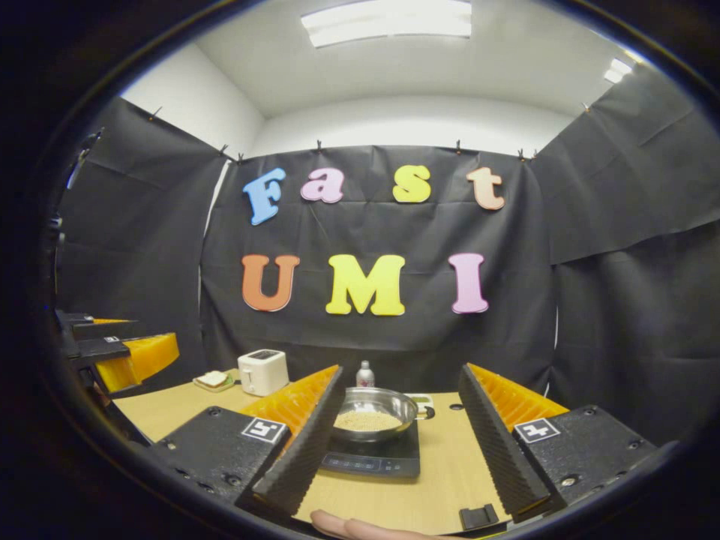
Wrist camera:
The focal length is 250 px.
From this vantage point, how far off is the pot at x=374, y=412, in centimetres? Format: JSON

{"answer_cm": 56.4}

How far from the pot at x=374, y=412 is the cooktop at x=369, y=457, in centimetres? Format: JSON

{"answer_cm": 19.7}

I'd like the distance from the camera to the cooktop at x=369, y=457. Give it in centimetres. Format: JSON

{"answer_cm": 36.8}

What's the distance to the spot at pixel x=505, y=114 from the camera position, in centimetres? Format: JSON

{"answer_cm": 156.6}

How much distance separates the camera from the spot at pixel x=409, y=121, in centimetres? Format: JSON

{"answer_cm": 169.9}

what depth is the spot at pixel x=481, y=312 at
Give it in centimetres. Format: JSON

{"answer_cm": 96.9}

